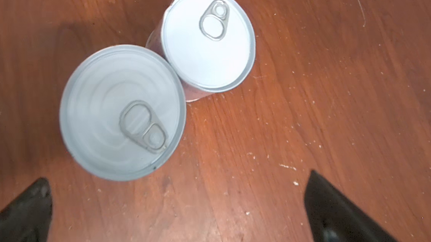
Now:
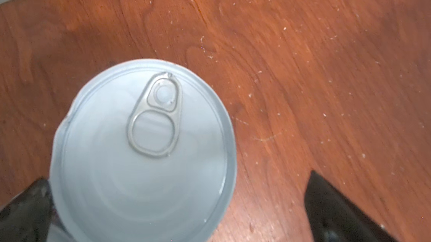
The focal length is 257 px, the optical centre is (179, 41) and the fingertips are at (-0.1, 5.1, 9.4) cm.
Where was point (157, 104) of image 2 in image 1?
[216, 14]
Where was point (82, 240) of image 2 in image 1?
[178, 68]
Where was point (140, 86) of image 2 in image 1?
[208, 2]
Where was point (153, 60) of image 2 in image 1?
out of view
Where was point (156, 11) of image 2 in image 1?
out of view
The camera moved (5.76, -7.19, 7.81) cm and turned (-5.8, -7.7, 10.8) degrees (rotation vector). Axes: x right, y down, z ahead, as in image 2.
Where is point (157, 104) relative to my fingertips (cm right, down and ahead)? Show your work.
Same point in image 1: (216, 14)
Lens distortion: small
Corrected for the turn = (216, 14) rotated by (5.8, 7.7, -10.8) degrees = (244, -24)
Shift in y = -24 − 104 = -128 px
Pixels from centre = -24 − 41 = -65 px
Depth = (focal length × move down − pixels from centre × move ahead) / shift = (257 × (-7.19) − (-65) × 7.81) / (-128) = (-1847.83 − (-507.65)) / (-128) = -1340.18 / (-128) = 10.5 cm
Right of the camera ≈ -0.9 cm
Down from the camera ≈ 2.4 cm
From the fingertips = (right, down, depth) − fingertips = (-0.9, 2.4, 10.5) − (-0.1, 5.1, 9.4) = (-0.8, -2.7, 1.1) cm
Between the fingers? no
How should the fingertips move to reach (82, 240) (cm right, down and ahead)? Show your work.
Same point in image 1: (178, 68)
Lens distortion: small
Corrected for the turn = (178, 68) rotated by (5.8, 7.7, -10.8) degrees = (215, 39)
Shift in y = 39 − 240 = -201 px
Pixels from centre = 39 − 41 = -2 px
Depth = (focal length × move down − pixels from centre × move ahead) / shift = (257 × (-7.19) − (-2) × 7.81) / (-201) = (-1847.83 − (-15.62)) / (-201) = -1832.21 / (-201) = 9.1 cm
Right of the camera ≈ -3.4 cm
Down from the camera ≈ 6.6 cm
From the fingertips = (right, down, depth) − fingertips = (-3.4, 6.6, 9.1) − (-0.1, 5.1, 9.4) = (-3.3, 1.5, -0.3) cm
Between the fingers? maybe
